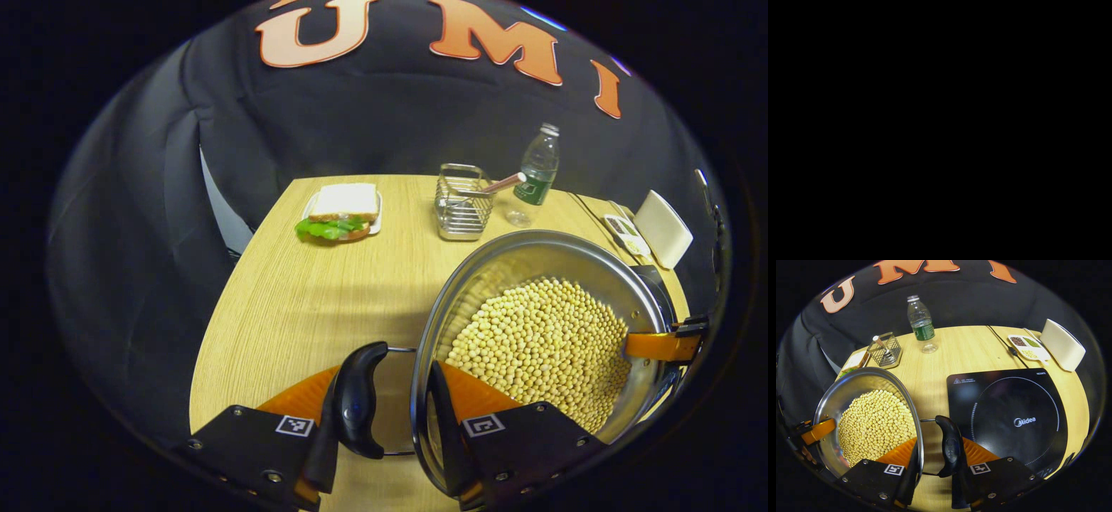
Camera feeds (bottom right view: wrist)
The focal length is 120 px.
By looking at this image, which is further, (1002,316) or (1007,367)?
(1002,316)

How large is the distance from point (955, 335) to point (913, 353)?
14.9 centimetres

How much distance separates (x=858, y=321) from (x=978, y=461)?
2.303 ft

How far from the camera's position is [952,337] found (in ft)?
1.049

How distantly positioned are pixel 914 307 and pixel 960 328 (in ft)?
0.694

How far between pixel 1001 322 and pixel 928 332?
454 mm

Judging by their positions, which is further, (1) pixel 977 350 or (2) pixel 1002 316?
(2) pixel 1002 316

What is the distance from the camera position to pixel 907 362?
0.272m

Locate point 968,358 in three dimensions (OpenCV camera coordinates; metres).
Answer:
(0.060, -0.074, 0.255)

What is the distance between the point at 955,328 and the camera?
36.1 cm

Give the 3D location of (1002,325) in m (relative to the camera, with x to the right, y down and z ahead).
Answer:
(0.320, -0.366, 0.457)

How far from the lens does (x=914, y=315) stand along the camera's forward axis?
202 mm

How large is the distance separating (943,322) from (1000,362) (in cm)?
38.0

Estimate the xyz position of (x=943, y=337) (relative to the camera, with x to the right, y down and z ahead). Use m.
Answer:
(0.002, -0.175, 0.325)

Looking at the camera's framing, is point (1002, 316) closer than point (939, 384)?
No

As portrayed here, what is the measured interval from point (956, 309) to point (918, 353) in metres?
0.340

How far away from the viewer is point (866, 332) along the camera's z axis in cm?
43.0

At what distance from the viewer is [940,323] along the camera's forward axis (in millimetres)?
459

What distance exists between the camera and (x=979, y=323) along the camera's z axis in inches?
18.07

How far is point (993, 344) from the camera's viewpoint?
28.5cm

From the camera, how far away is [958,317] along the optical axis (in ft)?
1.426
